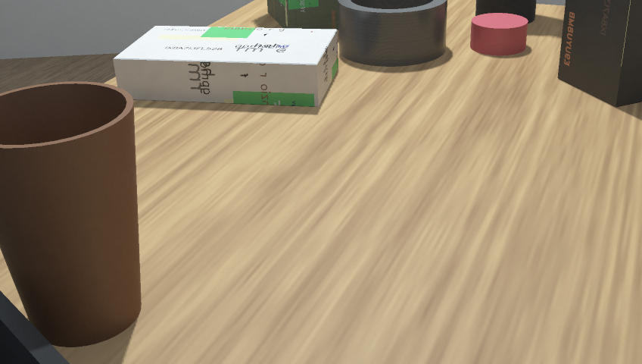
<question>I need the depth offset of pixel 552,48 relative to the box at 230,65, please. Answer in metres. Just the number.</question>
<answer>0.110</answer>
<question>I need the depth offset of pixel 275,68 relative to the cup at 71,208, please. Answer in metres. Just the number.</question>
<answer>0.284</answer>
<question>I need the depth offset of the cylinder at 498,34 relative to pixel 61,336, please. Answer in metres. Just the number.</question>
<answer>0.342</answer>
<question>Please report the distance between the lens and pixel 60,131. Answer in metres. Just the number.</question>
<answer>0.385</answer>
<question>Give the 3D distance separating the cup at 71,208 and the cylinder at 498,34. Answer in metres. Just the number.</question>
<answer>0.480</answer>
